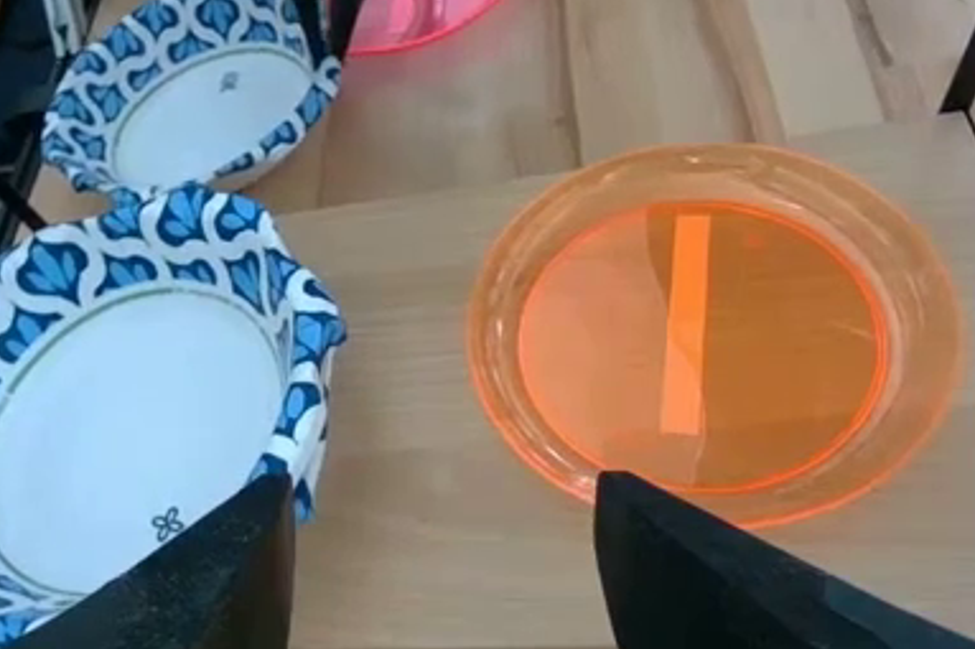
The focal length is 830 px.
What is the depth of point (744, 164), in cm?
30.8
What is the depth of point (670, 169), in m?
0.320
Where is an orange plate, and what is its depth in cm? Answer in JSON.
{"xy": [719, 344], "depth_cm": 28.5}
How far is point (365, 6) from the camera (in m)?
0.520
